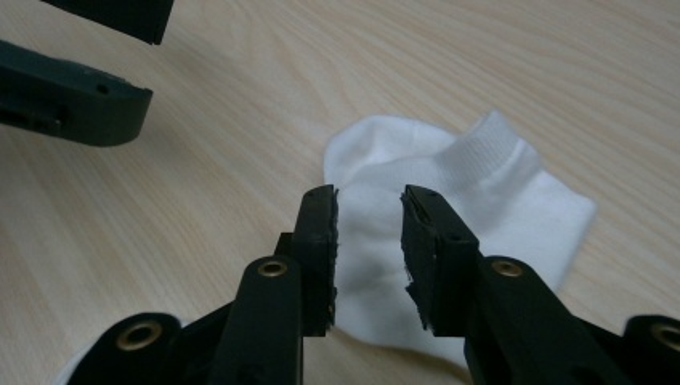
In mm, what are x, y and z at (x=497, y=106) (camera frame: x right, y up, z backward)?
(78, 42, -171)

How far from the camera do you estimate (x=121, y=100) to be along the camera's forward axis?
0.306 feet

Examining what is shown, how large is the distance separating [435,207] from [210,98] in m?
0.13

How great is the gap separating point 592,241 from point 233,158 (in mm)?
155

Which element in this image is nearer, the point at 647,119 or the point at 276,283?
the point at 276,283

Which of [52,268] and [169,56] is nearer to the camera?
[52,268]

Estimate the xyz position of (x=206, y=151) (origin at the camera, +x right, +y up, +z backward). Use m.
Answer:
(-0.061, 0.018, -0.159)

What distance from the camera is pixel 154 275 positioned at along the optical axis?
5.25 inches

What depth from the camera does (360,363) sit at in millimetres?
120

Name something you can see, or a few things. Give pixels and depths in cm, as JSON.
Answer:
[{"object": "crumpled sock", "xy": [472, 185], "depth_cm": 12.5}]

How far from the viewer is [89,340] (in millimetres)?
123

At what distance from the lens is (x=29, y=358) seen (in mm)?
120

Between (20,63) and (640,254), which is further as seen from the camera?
(640,254)

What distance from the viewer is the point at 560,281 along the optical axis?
12.4cm

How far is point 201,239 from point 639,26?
0.852ft

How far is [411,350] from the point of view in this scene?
0.12 metres

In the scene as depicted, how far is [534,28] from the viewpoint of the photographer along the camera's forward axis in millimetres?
197

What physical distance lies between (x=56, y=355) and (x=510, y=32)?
25.5 centimetres
